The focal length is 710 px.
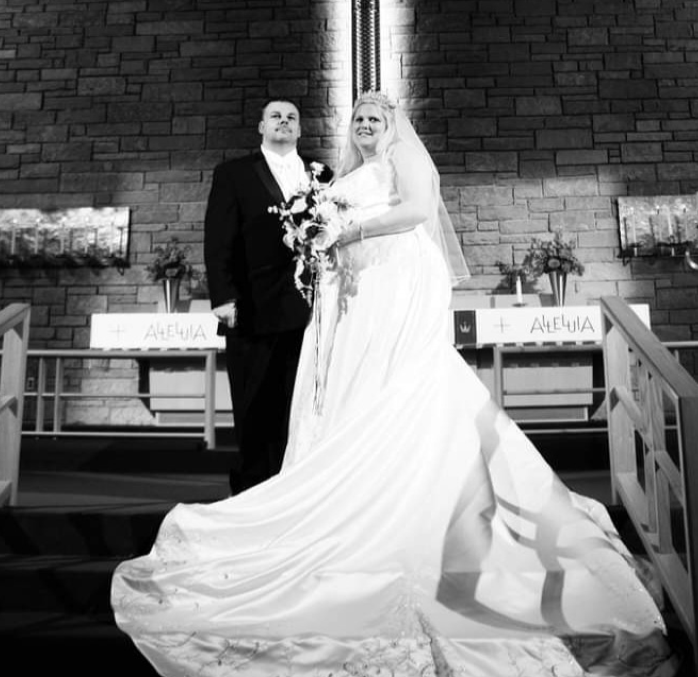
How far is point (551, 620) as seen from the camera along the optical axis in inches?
70.4

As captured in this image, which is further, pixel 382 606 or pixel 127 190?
pixel 127 190

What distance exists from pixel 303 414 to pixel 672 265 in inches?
185

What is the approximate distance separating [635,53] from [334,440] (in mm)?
5755

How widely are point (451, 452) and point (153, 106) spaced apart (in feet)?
17.6

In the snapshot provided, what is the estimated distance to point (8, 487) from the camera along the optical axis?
8.97 feet

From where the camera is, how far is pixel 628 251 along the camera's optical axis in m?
6.07

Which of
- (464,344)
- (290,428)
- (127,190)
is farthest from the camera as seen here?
(127,190)

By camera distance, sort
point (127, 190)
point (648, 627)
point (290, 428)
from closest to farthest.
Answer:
1. point (648, 627)
2. point (290, 428)
3. point (127, 190)

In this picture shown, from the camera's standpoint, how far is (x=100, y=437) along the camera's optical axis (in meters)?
4.85

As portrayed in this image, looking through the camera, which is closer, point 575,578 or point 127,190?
point 575,578

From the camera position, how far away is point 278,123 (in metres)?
2.75

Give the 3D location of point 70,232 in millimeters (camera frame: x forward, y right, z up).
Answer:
(6246, -2461, 933)

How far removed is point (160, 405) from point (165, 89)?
117 inches

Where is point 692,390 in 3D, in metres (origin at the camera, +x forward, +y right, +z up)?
(1.83, 0.89, -0.13)

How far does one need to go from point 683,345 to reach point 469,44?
3.88 m

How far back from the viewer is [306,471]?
2.19 metres

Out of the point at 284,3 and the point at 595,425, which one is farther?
the point at 284,3

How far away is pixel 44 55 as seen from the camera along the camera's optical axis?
21.6 feet

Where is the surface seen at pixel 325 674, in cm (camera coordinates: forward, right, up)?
(165, -5, -78)

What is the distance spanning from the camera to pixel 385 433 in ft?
7.21

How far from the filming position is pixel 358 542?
1.99m

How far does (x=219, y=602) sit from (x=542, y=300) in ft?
14.8
